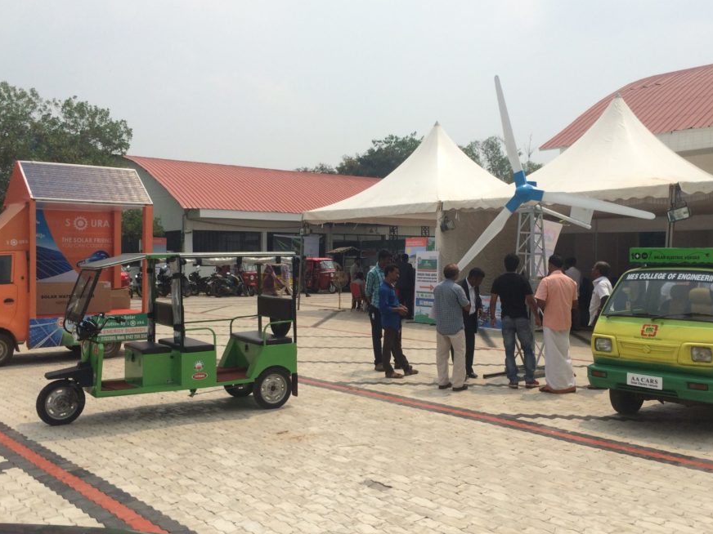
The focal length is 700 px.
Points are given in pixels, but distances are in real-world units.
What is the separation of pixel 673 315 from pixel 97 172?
1009cm

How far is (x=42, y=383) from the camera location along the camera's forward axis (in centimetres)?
1048

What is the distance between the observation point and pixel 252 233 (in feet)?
113

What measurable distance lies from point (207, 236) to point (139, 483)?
1093 inches

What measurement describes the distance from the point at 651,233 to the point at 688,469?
58.7 feet

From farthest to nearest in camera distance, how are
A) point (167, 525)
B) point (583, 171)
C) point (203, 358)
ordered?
point (583, 171) > point (203, 358) > point (167, 525)

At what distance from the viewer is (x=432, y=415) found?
27.3 feet

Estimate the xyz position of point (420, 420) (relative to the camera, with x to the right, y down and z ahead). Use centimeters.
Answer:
(73, 175, 801)

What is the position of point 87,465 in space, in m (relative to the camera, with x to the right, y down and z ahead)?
(-2.38, 1.76, 6.28)

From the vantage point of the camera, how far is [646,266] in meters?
8.59

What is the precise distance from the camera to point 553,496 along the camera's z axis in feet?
18.0

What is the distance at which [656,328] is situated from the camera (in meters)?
7.50

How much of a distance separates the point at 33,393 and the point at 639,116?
23.5 m

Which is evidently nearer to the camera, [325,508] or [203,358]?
[325,508]

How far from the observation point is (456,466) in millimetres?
6264

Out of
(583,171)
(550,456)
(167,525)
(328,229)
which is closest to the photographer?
(167,525)

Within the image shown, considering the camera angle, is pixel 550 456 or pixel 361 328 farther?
pixel 361 328

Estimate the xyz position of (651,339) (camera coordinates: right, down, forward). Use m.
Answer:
(3.14, 0.77, 7.46)

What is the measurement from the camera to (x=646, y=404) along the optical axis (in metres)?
8.98

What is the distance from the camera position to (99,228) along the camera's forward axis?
1299cm

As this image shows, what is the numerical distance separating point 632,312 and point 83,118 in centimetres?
2726

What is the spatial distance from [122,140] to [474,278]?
24705 mm

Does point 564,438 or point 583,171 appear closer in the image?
point 564,438
